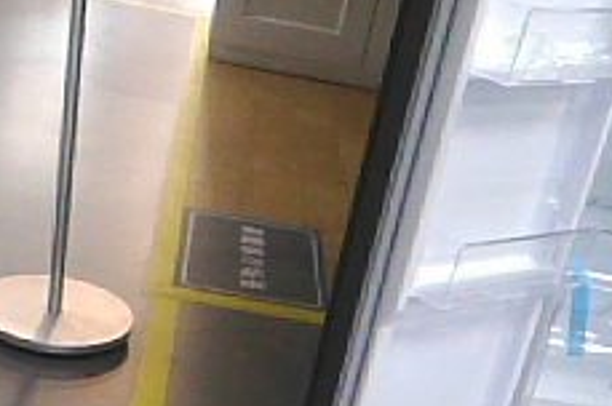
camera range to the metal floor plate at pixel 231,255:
273.9 centimetres.
